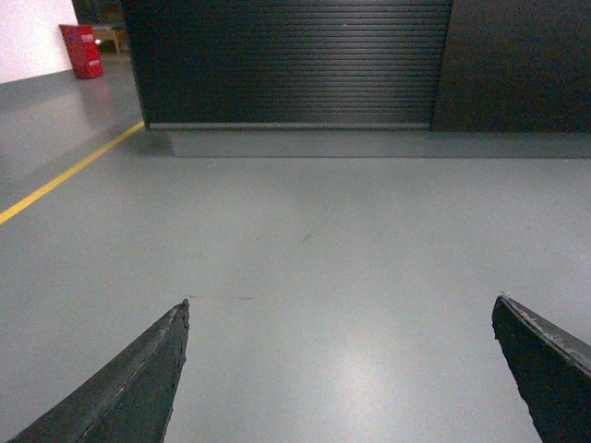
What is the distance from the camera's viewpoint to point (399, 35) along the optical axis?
1.544 m

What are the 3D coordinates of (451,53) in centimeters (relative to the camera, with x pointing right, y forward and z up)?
(63.7, 157.5, 75.1)

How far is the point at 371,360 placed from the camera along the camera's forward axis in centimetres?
79.0

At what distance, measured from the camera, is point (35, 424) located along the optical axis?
60 millimetres

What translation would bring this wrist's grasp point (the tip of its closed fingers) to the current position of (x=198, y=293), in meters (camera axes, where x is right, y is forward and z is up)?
(-0.298, 0.928, -0.158)

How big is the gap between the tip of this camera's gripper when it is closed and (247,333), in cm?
79.0

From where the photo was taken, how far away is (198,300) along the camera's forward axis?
1.072 metres

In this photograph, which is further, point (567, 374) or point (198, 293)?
point (198, 293)

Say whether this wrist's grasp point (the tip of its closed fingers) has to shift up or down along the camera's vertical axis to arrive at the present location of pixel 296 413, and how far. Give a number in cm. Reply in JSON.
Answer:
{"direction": "down", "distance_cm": 32.4}

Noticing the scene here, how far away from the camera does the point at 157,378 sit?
8.0 cm

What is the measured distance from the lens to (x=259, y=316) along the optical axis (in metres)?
0.896

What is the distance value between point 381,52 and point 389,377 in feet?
4.456

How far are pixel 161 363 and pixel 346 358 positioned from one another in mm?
767

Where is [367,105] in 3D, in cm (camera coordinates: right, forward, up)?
(28.9, 162.2, 54.2)

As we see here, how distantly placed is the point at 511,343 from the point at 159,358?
0.266 feet

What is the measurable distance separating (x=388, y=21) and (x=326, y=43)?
26.4cm

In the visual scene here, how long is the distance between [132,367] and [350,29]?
5.540ft

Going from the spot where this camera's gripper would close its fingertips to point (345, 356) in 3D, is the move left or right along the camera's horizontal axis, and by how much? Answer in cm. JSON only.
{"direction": "right", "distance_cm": 8.5}

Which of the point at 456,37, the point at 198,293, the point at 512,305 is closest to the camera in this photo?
the point at 512,305

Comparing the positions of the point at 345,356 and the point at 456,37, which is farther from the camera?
the point at 456,37

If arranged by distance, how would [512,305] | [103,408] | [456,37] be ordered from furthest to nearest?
[456,37], [512,305], [103,408]

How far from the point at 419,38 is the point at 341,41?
33.6cm

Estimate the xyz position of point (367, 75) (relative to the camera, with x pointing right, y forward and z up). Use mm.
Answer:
(278, 1579, 659)

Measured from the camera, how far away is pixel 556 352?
3.13 inches

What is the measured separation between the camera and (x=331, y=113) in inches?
64.58

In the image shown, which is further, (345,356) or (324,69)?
(324,69)

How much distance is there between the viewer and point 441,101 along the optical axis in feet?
5.417
